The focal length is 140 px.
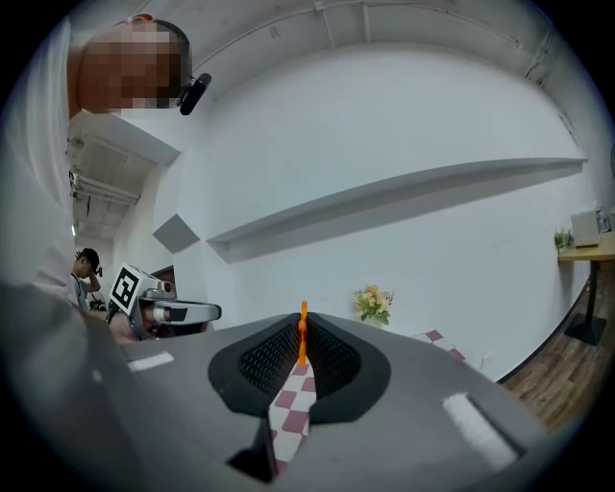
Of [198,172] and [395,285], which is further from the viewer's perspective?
[198,172]

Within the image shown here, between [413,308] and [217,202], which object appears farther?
[217,202]

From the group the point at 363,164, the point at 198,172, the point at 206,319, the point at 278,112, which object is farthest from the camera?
the point at 198,172

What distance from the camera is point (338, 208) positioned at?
0.713 meters

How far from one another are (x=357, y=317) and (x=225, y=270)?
828mm

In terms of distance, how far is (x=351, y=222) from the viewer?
0.690m

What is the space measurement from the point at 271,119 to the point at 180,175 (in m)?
0.656

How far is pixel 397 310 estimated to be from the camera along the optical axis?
0.591 metres

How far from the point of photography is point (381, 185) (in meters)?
0.568

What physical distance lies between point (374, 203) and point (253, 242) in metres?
0.708

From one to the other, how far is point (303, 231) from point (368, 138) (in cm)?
54.9

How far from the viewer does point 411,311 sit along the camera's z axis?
570mm

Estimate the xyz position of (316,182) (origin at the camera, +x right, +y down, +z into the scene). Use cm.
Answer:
(3.8, -26.8, 59.0)

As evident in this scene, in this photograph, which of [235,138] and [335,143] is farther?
[235,138]

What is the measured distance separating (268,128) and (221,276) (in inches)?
37.29

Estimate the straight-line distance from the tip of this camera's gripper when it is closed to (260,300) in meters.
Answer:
0.796

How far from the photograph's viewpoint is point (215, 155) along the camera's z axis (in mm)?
830

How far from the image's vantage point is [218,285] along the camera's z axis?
0.783 meters

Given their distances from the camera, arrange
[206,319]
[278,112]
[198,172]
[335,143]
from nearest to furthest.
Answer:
[206,319] → [335,143] → [278,112] → [198,172]

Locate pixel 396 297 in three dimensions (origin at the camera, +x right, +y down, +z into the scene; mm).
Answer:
(416, 247, 599)

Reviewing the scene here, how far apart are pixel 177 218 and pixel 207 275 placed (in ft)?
1.191

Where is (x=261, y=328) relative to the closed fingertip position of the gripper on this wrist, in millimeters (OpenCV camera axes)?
(-25, 4, -17)

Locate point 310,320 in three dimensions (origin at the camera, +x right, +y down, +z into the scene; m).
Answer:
(0.002, 0.056, 0.101)

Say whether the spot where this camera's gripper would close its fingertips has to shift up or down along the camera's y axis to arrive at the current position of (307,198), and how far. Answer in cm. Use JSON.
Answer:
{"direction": "up", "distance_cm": 24.8}

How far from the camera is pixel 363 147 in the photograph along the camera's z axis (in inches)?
21.51

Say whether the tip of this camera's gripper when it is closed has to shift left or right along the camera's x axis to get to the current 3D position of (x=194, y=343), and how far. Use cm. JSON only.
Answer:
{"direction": "left", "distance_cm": 4.8}

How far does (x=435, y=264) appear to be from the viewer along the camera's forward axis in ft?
1.821
